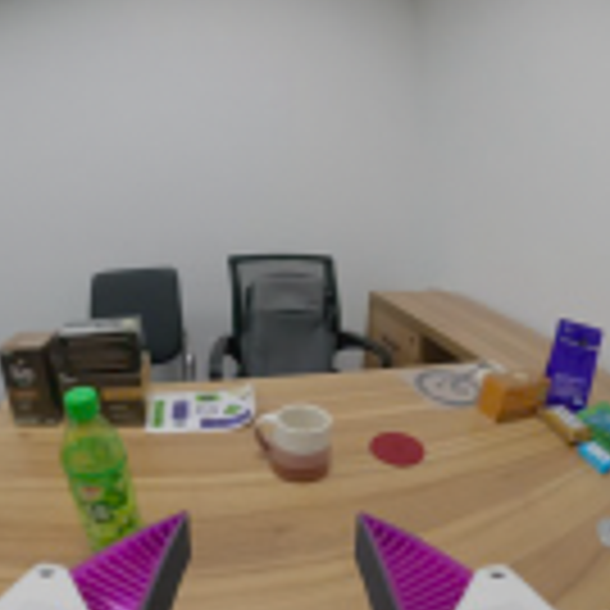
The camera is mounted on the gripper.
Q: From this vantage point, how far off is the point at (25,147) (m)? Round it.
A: 1.35 m
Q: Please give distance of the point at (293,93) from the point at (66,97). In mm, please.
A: 1049 mm
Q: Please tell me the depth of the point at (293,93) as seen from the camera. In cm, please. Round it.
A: 169 cm
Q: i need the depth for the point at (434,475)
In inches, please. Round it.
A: 20 in
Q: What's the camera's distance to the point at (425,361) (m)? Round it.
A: 1.32 m
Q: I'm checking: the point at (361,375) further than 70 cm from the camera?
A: Yes
